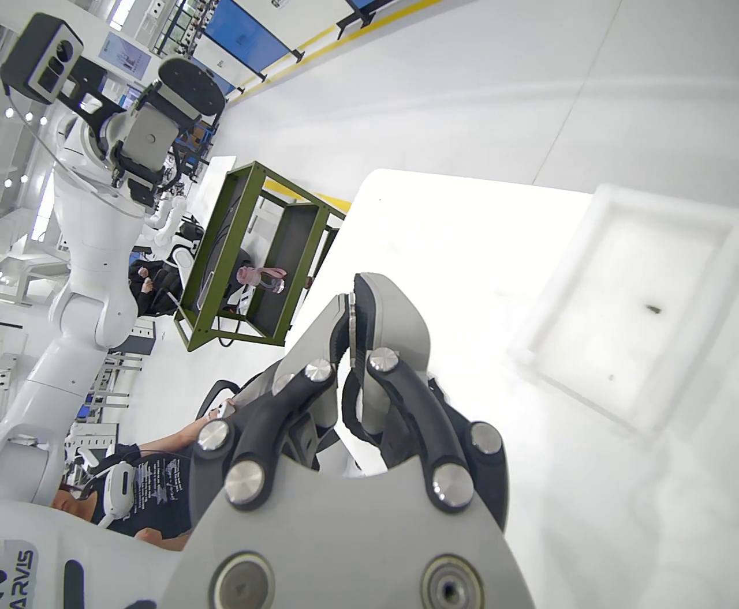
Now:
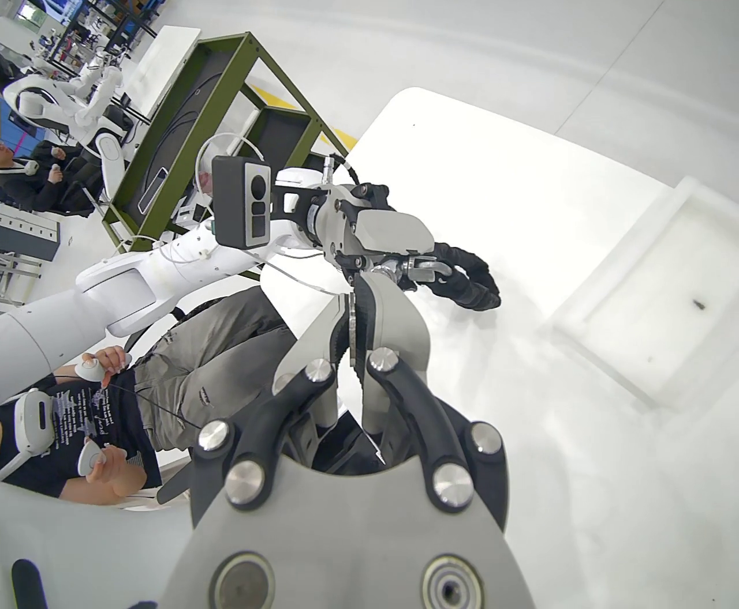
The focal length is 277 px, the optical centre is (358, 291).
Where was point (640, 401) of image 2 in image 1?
[615, 424]
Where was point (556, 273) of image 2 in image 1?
[509, 303]
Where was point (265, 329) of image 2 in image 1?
hidden
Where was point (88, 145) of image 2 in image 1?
[167, 259]
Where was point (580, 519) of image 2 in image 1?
[575, 565]
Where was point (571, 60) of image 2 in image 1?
[546, 85]
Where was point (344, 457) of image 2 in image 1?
hidden
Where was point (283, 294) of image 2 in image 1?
hidden
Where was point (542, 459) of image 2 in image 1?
[526, 499]
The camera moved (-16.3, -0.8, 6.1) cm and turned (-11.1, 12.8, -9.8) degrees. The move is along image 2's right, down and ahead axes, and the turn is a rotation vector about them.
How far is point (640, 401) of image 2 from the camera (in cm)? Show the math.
Match in image 1: (615, 424)
Lens distortion: too large to triangulate
Depth by eye ≈ 32.0 cm
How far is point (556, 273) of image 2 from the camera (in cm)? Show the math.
Match in image 1: (509, 303)
Lens distortion: too large to triangulate
Depth by eye ≈ 40.1 cm
